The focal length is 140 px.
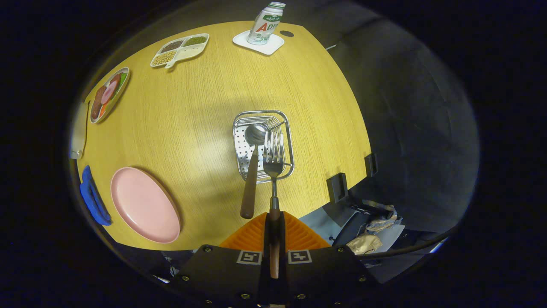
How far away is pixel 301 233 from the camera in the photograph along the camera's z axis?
0.096m

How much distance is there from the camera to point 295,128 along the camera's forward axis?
1.043 feet

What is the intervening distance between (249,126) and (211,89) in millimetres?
144

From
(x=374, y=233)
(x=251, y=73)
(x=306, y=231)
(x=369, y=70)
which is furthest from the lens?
(x=374, y=233)

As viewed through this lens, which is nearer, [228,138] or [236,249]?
[236,249]

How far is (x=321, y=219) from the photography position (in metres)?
1.261

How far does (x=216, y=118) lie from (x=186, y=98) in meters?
0.099

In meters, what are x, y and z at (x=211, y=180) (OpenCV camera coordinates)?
(-0.131, 0.056, 0.249)

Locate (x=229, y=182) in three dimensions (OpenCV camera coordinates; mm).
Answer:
(-96, 61, 261)

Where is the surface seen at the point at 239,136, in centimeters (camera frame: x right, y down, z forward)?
(-7.2, -4.4, 25.4)

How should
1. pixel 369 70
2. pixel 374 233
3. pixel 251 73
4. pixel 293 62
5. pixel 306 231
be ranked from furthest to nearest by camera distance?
pixel 374 233, pixel 369 70, pixel 293 62, pixel 251 73, pixel 306 231

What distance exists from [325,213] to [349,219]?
16.99 inches

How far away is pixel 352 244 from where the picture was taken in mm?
726

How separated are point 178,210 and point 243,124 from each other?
0.836 ft

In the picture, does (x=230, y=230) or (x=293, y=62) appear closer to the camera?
(x=230, y=230)

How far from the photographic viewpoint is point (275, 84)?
304mm

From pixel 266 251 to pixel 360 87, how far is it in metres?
0.699

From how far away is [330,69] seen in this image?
38.5 cm

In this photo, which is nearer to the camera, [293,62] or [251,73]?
[251,73]

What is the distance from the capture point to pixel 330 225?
4.193 ft

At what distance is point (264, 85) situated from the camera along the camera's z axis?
294 millimetres

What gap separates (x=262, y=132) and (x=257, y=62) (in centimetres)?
24.5

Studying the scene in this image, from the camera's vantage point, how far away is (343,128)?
380mm
